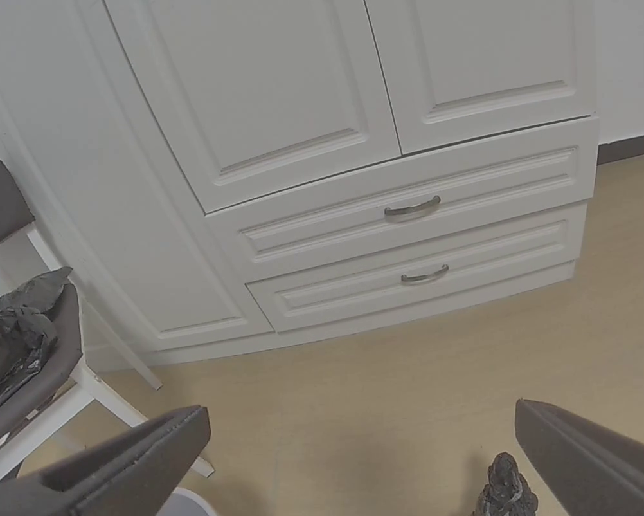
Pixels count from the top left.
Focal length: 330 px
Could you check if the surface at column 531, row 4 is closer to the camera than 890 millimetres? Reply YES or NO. YES
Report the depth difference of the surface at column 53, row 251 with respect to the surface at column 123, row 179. The surface at column 53, row 251 sits 118 millimetres further back.
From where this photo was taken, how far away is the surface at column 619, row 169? That's 991 millimetres.
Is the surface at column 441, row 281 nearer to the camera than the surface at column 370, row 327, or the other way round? The surface at column 441, row 281 is nearer.
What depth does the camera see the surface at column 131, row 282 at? It's 781 millimetres away.
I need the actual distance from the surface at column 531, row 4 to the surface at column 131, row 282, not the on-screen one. Close to 1011 millimetres.
